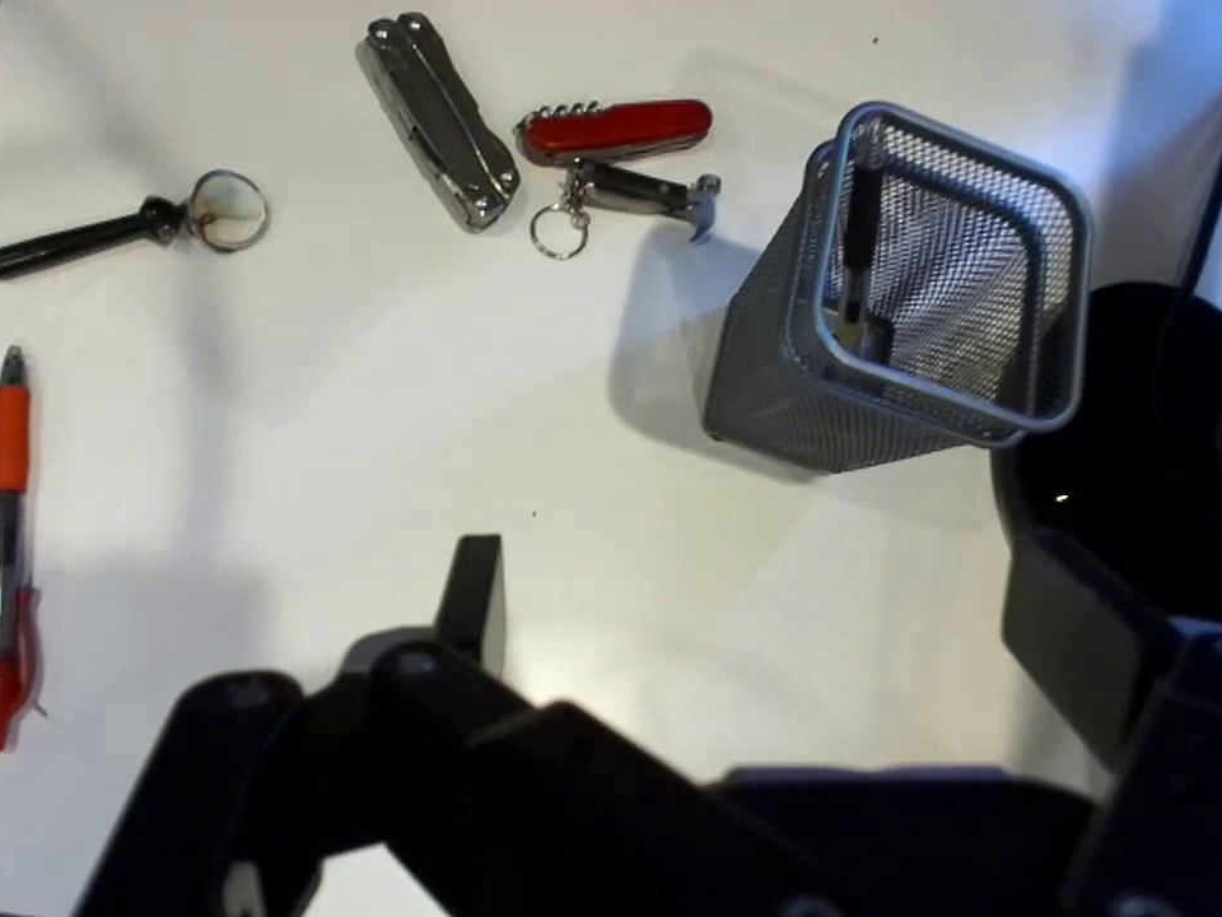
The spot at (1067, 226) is 5 inches above the work surface.
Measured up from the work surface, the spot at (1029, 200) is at 5 inches.
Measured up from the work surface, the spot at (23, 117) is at 0 inches.
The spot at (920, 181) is 5 inches above the work surface.
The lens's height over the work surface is 15 inches.
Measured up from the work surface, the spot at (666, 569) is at 0 inches.
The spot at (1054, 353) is 5 inches above the work surface.
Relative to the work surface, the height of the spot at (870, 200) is 5 inches.
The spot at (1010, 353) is 4 inches above the work surface.
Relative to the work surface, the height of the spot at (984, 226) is 4 inches.
